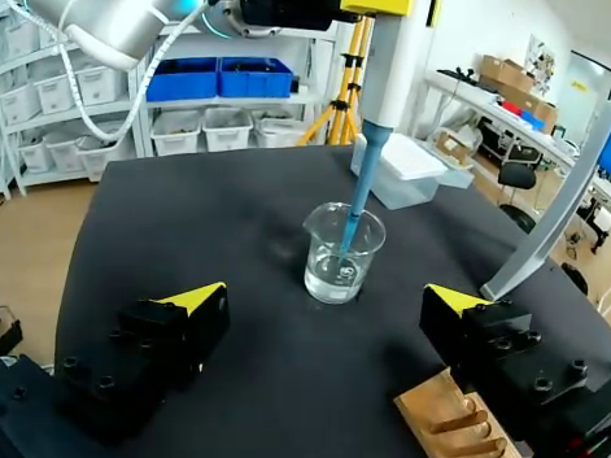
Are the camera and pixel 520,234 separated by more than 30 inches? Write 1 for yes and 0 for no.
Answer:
0
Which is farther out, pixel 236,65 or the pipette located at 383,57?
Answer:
pixel 236,65
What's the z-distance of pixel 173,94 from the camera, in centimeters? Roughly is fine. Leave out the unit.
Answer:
123
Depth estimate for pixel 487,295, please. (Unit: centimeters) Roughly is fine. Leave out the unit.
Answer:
28
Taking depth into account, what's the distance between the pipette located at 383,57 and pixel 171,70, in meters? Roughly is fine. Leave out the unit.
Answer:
1.89
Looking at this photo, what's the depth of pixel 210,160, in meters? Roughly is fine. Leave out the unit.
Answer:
0.44
